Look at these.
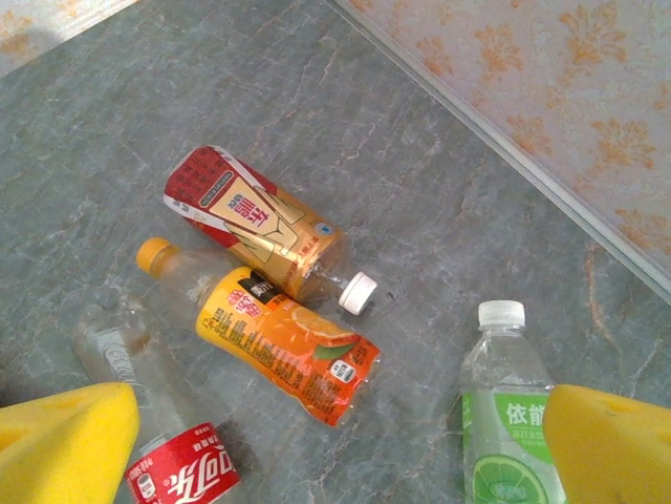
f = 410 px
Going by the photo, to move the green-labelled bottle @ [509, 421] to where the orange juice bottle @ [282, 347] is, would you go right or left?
left

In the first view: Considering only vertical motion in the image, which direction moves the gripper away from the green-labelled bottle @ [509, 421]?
up

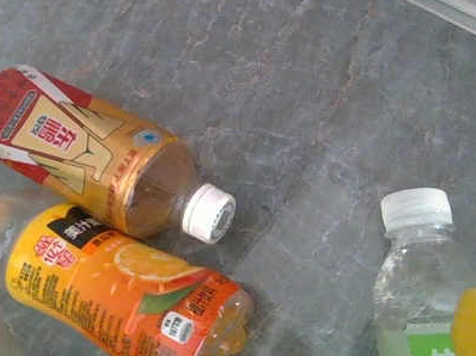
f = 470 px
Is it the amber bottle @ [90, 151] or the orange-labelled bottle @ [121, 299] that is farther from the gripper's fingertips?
amber bottle

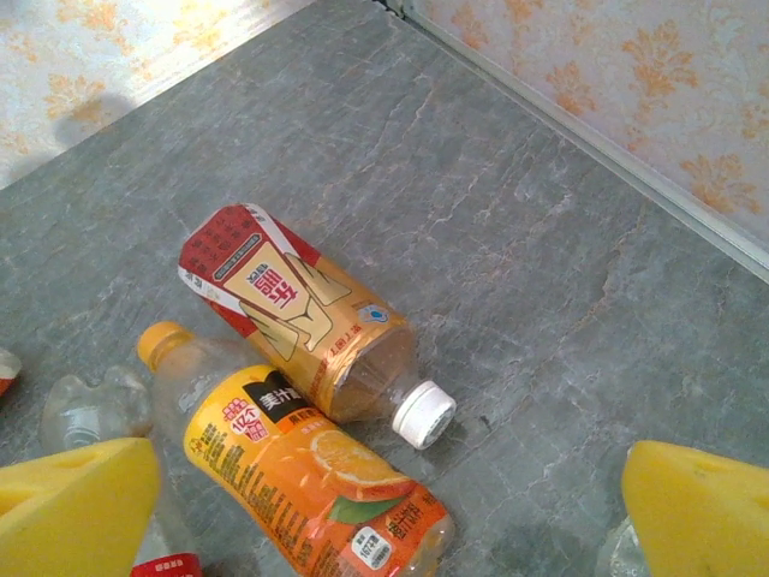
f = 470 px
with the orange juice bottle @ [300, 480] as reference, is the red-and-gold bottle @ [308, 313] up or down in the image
up

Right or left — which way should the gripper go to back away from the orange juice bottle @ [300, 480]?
right

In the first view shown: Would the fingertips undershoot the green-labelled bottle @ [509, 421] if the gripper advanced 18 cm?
no

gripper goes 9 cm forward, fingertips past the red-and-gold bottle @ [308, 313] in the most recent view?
no

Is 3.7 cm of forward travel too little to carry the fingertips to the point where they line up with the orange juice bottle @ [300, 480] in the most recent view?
yes

